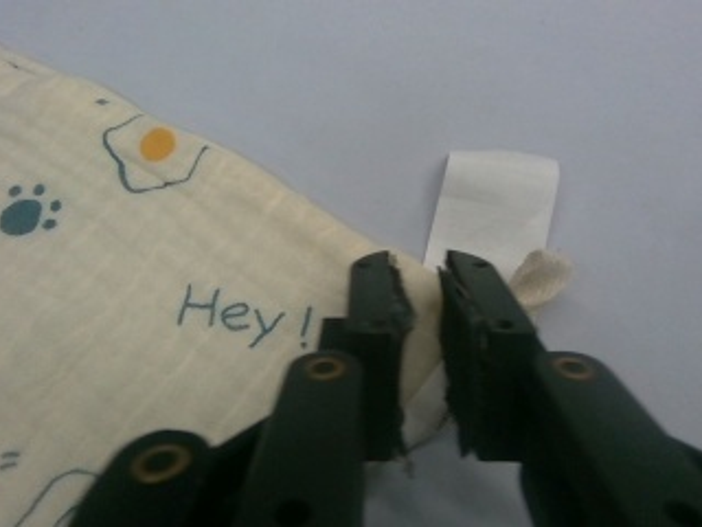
(1) Farther one, pixel <523, 88> or the cloth at pixel <132, 273>? Return JSON.
Solution: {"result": "pixel <523, 88>"}
(2) Is pixel <156, 339> or is pixel <306, 84> the farther one from the camera? Return JSON.
Solution: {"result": "pixel <306, 84>"}
(3) How far do you reckon the cloth at pixel <132, 273> is from the white label at pixel <494, 203>, in mm? Return JSON.
Solution: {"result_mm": 95}
(4) How far is pixel <523, 88> from pixel <428, 356>, in mm? Return JSON.
Solution: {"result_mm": 98}
